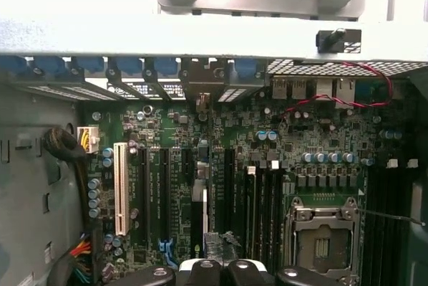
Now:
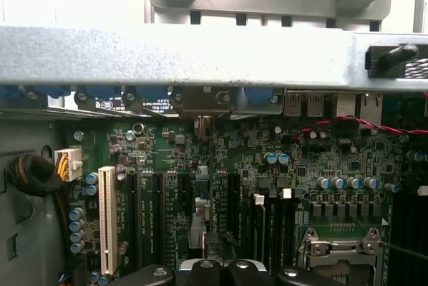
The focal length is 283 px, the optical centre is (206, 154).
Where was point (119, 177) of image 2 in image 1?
[131, 151]
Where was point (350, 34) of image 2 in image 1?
[305, 22]
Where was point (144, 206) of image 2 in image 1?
[152, 177]
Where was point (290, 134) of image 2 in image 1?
[278, 114]
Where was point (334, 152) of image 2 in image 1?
[316, 131]
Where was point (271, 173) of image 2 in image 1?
[262, 148]
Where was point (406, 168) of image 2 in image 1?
[379, 145]
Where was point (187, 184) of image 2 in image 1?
[189, 157]
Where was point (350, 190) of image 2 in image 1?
[330, 164]
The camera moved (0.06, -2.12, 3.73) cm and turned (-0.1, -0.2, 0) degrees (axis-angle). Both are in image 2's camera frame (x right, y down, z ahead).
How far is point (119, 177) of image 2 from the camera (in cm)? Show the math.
In image 1: (131, 151)
Lens distortion: small
Corrected for the turn = (131, 151) rotated by (0.1, 0.2, 0) degrees = (132, 151)
Shift in y = 151 - 177 = -26 px
Pixels from centre = 151 - 154 = -3 px
Depth = (focal length * move down - pixels from centre * move ahead) / shift = (283 * (-2.12) - (-3) * 3.73) / (-26) = (-599.96 - (-11.19)) / (-26) = -588.77 / (-26) = 22.6 cm
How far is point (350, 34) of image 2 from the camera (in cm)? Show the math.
In image 1: (305, 22)
Lens distortion: small
Corrected for the turn = (305, 22) rotated by (0.1, 0.2, 0) degrees = (306, 21)
Shift in x = 306 - 350 = -44 px
Pixels from centre = 306 - 206 = 100 px
Depth = (focal length * move right - pixels from centre * move ahead) / shift = (283 * 0.06 - 100 * 3.73) / (-44) = (16.98 - 373) / (-44) = -356.02 / (-44) = 8.1 cm
